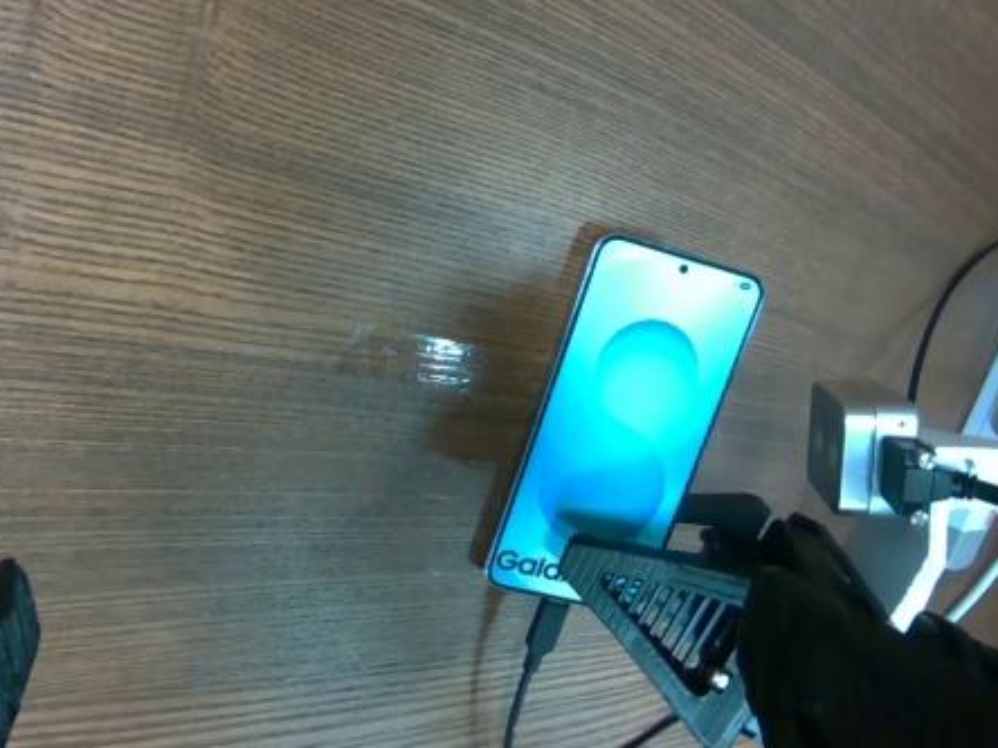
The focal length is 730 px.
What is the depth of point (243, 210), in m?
0.20
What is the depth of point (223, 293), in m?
0.21
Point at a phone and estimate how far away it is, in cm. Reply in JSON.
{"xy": [664, 311], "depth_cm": 27.7}
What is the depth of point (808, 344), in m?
0.36
